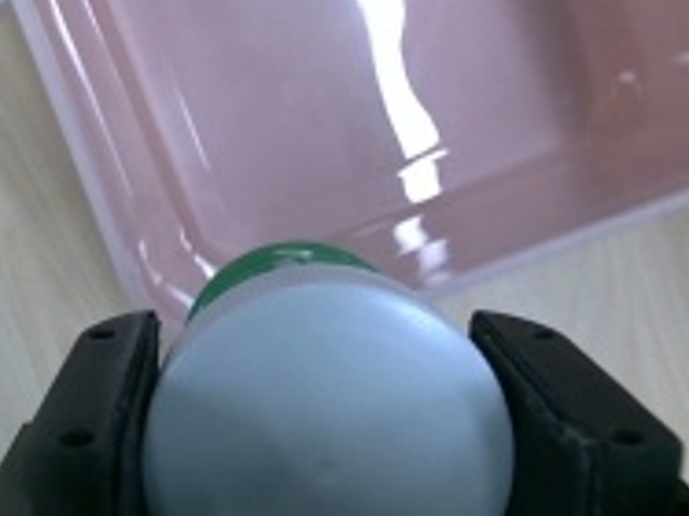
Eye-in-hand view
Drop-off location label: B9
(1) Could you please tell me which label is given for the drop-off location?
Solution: B9
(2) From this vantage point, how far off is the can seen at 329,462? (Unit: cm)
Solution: ~8.2 cm.
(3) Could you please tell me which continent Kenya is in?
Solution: Kenya is in Africa.
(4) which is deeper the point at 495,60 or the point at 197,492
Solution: The point at 495,60.
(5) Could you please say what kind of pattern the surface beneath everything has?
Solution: A faint wood grain
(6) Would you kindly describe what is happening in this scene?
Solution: Two black gripper fingers are on either side of a rounded, pale grey-blue object with some green showing at its far edge. Just beyond it is a shiny pink tray resting on a light, wood-like surface.
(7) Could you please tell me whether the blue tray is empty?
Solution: The tray is actually pink rather than blue, and the part in view looks empty.
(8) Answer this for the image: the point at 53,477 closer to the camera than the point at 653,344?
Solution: Yes.
